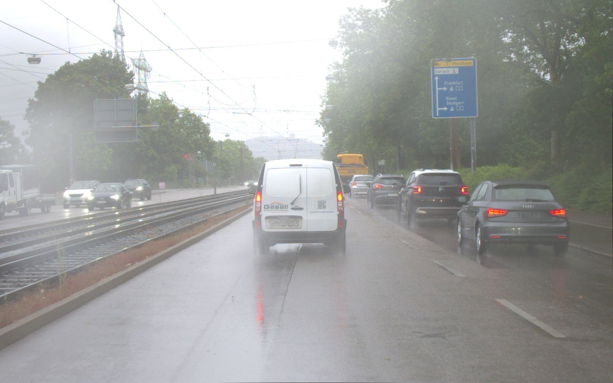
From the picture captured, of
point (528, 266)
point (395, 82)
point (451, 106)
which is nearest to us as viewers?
point (528, 266)

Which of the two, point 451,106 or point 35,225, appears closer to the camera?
point 35,225

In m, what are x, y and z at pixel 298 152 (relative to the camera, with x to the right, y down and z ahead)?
(-0.11, -0.61, 19.47)

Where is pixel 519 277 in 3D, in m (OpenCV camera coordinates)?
(3.85, 1.61, 19.62)

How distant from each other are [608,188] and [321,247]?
17.7 metres

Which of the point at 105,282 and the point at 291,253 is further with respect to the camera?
the point at 291,253

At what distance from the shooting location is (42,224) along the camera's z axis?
37351 millimetres

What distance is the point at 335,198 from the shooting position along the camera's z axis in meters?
19.4

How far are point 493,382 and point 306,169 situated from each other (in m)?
11.4

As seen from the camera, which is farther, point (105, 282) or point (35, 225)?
point (35, 225)

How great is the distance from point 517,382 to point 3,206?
41882mm

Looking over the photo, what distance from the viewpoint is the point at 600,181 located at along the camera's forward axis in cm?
3797

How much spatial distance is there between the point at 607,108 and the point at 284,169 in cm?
1989

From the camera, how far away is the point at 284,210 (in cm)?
1942

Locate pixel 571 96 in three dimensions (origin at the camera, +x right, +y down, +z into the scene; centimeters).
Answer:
(1136, -385, 4655)

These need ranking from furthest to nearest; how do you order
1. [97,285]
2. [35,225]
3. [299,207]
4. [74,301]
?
[35,225]
[299,207]
[97,285]
[74,301]

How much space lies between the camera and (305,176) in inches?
765

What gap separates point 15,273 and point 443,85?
46.3 metres

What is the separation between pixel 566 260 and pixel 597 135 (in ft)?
85.8

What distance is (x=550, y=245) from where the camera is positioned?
64.7 feet

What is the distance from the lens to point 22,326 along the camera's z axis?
10597mm

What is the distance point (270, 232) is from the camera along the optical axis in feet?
63.6

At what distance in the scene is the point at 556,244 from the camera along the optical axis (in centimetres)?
1946
